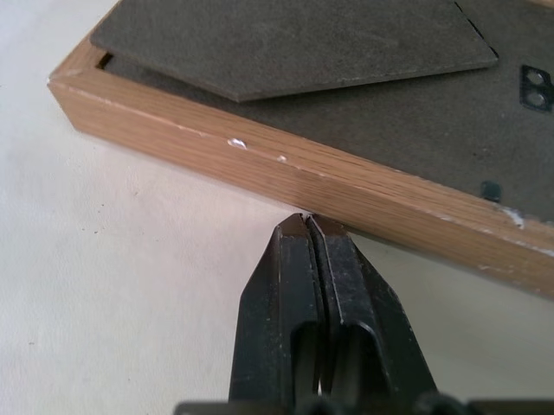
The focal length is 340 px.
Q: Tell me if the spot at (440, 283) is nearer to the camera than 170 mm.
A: Yes.
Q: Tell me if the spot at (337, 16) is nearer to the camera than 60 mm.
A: No.
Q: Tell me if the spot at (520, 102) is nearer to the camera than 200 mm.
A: Yes.
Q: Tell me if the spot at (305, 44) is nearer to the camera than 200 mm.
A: Yes.
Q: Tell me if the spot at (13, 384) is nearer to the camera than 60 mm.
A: No.
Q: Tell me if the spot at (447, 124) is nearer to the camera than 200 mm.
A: Yes.
